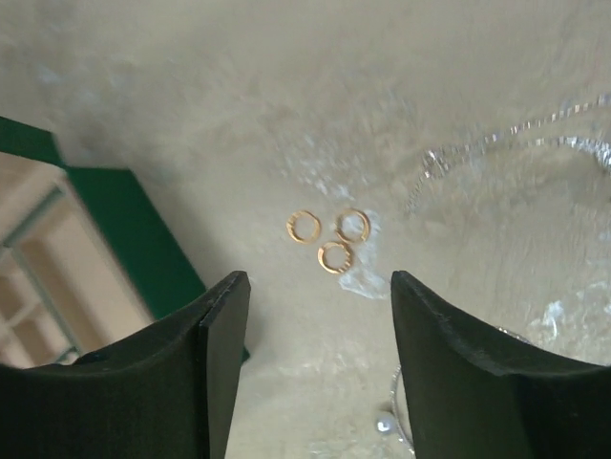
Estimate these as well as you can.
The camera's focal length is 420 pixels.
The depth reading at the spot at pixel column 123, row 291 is 28.7 centimeters.
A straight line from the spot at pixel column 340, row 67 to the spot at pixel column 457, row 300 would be 16.3 centimeters long.
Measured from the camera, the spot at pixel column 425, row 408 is 9.9 centimeters away.
